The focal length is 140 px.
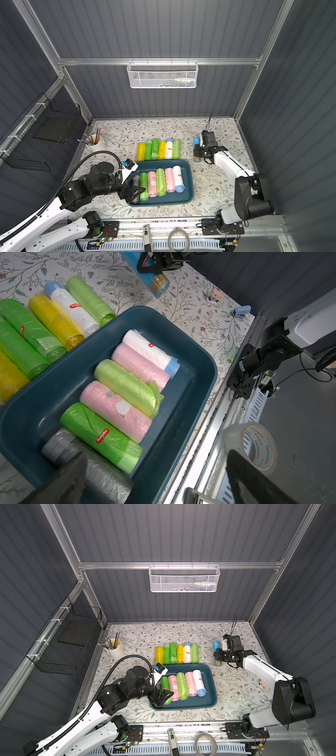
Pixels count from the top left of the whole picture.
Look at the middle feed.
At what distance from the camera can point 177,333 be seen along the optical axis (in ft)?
1.131

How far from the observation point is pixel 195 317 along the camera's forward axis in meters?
0.491

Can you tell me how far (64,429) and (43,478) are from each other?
64mm

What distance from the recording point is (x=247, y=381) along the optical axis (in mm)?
428

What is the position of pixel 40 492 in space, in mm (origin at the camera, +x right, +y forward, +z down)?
(-56, 57, 47)

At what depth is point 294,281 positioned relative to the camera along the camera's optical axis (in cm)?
52.3

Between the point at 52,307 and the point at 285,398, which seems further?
the point at 285,398

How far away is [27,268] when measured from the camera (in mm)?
342

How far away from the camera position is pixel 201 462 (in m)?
0.315

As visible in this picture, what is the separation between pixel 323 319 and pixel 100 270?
56.2 cm

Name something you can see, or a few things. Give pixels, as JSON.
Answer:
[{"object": "grey roll", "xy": [89, 461]}]

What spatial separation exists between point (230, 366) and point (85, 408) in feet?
1.349

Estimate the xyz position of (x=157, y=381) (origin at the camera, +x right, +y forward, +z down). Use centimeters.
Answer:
(-2.4, 29.3, 0.6)

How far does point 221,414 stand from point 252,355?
184 mm

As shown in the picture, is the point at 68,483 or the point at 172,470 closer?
the point at 68,483

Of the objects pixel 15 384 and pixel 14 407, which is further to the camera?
pixel 15 384

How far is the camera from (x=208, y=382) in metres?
0.324

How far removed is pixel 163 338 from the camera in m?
0.374
